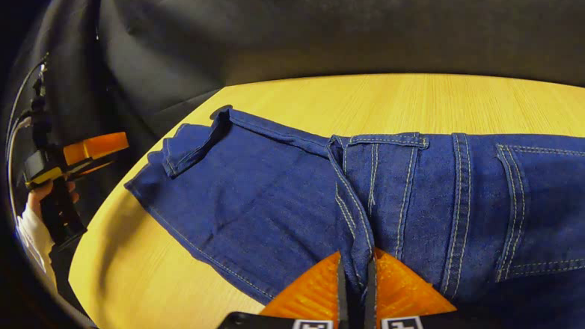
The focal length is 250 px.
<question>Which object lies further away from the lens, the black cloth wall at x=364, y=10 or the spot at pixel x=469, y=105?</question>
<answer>The black cloth wall at x=364, y=10</answer>
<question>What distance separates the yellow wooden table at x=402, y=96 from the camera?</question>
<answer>32.9 centimeters</answer>
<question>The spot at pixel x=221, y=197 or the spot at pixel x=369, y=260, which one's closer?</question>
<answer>The spot at pixel x=369, y=260</answer>
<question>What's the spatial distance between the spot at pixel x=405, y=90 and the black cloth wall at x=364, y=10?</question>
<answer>17.6 centimeters</answer>
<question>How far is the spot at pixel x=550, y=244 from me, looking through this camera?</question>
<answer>8.2 centimeters</answer>
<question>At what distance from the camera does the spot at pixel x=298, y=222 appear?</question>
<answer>20.7 centimeters</answer>
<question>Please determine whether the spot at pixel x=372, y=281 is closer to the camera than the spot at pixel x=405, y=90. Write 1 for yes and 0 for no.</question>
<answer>1</answer>
